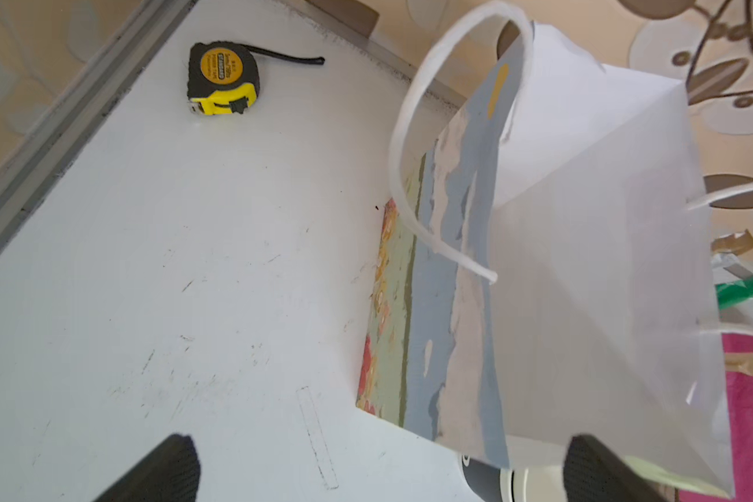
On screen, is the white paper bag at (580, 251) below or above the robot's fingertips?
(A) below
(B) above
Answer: (B)
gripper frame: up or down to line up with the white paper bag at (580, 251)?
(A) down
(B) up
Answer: (A)
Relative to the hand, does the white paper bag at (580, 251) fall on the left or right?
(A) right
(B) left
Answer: (A)
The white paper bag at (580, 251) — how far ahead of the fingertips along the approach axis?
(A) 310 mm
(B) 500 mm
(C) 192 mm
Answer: (C)
